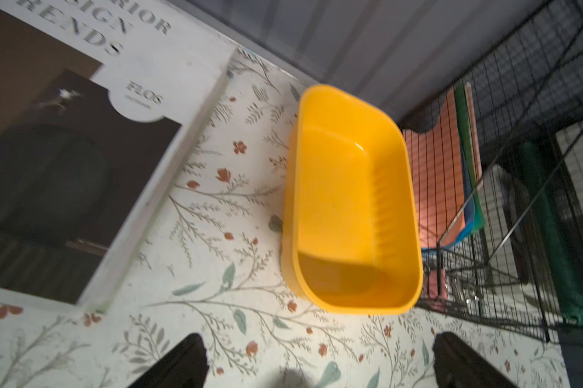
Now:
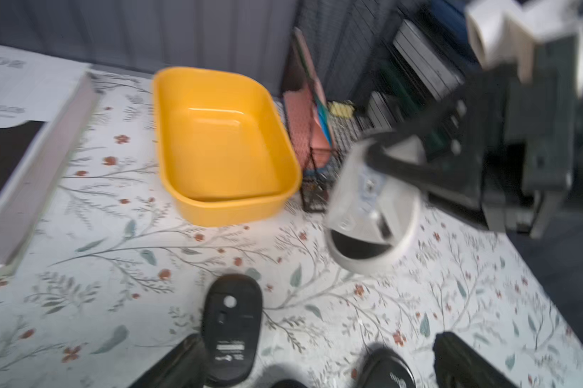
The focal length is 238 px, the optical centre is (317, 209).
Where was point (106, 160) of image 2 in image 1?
[219, 173]
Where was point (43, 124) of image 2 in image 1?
[179, 128]
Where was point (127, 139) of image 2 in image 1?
[244, 149]
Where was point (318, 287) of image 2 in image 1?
out of view
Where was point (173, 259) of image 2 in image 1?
[263, 329]
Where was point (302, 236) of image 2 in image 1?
[387, 331]
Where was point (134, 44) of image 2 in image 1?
[277, 21]
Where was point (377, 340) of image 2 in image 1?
out of view
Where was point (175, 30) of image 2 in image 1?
[328, 25]
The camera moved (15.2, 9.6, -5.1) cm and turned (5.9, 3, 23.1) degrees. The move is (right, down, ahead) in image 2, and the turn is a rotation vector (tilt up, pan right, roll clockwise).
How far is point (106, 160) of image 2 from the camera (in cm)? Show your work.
Match in image 1: (219, 173)
Lens distortion: small
With the camera's turn undone = (219, 173) rotated by (-5.9, -3, -23.1) degrees = (203, 241)
Shift in x = 203 - 106 = 97 px
Pixels from centre = 203 - 317 = -114 px
Depth = (focal length * move right - pixels from centre * move ahead) / shift = (238 * 15.2 - (-114) * (-5.1)) / 97 = (3617.6 - 581.4) / 97 = 3036.2 / 97 = 31.3 cm
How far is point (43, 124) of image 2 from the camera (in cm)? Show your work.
Match in image 1: (179, 128)
Lens distortion: small
With the camera's turn undone = (179, 128) rotated by (-5.9, -3, -23.1) degrees = (148, 215)
Shift in x = 148 - 43 = 105 px
Pixels from centre = 148 - 317 = -169 px
Depth = (focal length * move right - pixels from centre * move ahead) / shift = (238 * 15.2 - (-169) * (-5.1)) / 105 = (3617.6 - 861.9) / 105 = 2755.7 / 105 = 26.2 cm
